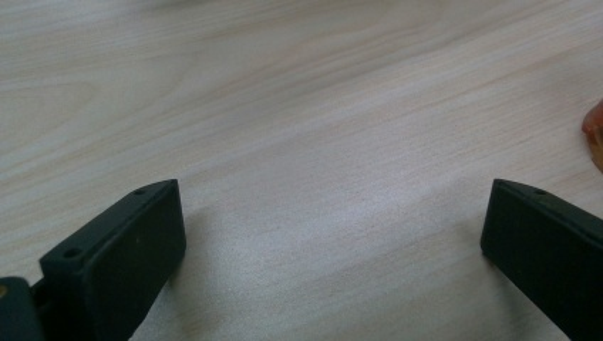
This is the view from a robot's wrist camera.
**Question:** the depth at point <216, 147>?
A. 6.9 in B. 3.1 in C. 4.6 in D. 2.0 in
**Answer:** C.

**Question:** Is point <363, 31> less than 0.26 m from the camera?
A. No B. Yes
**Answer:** B.

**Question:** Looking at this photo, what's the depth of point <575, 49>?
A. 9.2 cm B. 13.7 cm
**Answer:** B.

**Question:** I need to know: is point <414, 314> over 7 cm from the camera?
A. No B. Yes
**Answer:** B.

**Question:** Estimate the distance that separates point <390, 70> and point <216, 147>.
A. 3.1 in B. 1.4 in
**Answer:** A.

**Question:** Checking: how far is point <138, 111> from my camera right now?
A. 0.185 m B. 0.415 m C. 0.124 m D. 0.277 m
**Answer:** C.

